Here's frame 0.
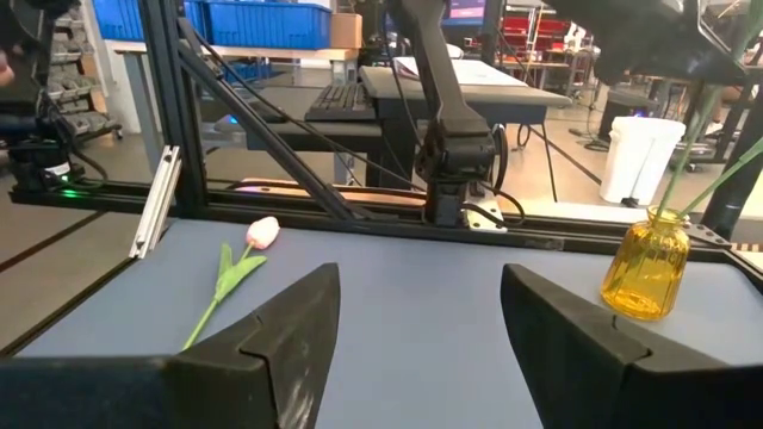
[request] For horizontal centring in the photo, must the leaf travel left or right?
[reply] right
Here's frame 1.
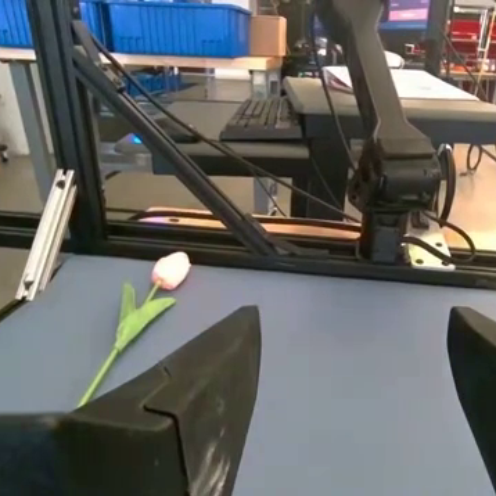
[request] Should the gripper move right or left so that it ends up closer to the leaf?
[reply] left
